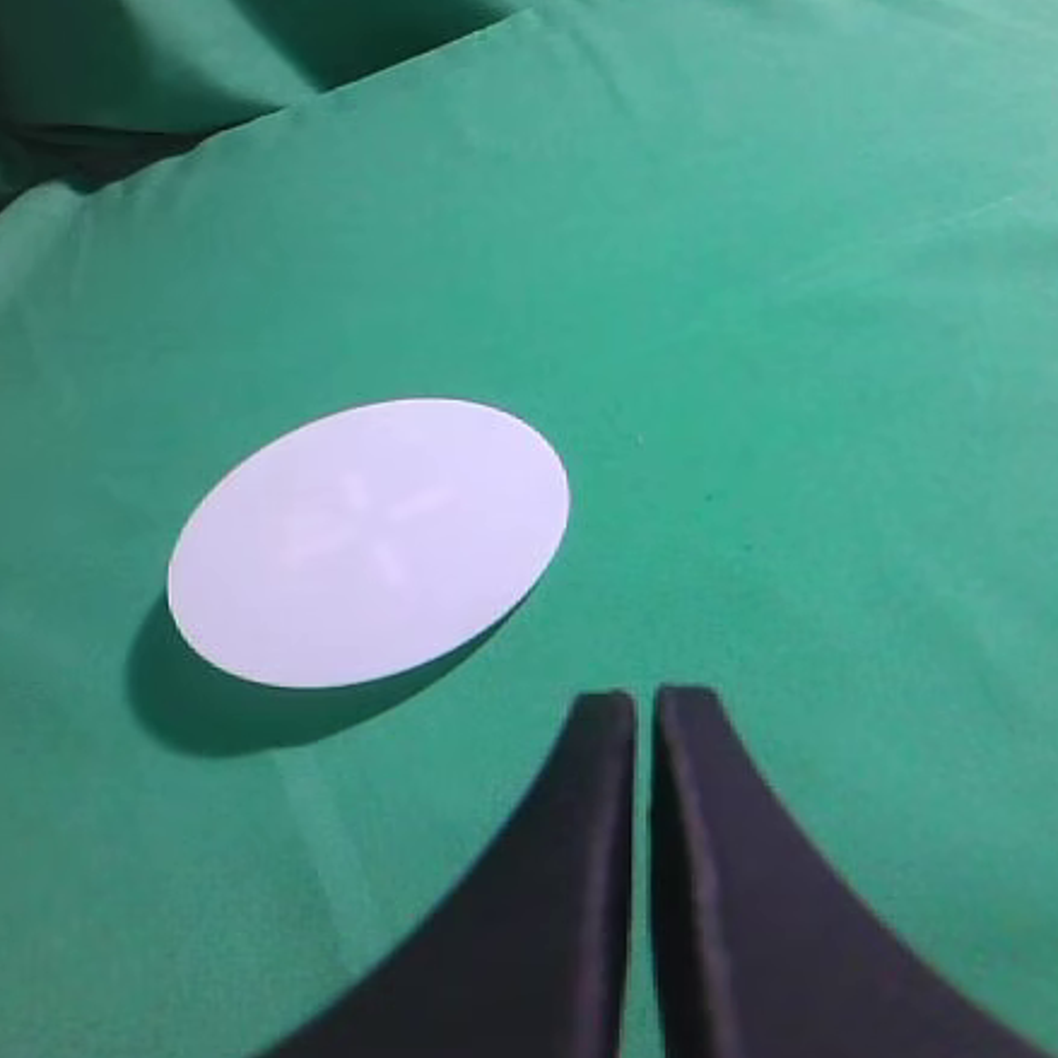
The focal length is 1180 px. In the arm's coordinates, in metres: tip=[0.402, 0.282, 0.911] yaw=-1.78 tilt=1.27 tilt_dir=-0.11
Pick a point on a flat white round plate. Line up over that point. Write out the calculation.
Flat white round plate: pixel (367, 541)
Spot straight below the gripper: below the picture
Offset right in the picture ≈ -0.112 m
Offset up in the picture ≈ 0.177 m
Picture right, in the arm's axes = (cos(yaw), sin(yaw)) = (cos(-1.78), sin(-1.78)) = (-0.208, -0.978)
Picture up, in the arm's axes = (-sin(yaw), cos(yaw)) = (0.978, -0.208)
Move = offset right × picture right + offset up × picture up = -0.112 × (-0.208, -0.978) + 0.177 × (0.978, -0.208) = (0.196, 0.073) m
Goal = tip + move = (0.402, 0.282) + (0.196, 0.073) = (0.598, 0.355) m
Distance to move = √(0.196² + 0.073²) = 0.209 m
Lined up to begin with (within 0.02 m)? 0.209 ≥ 0.02, so no
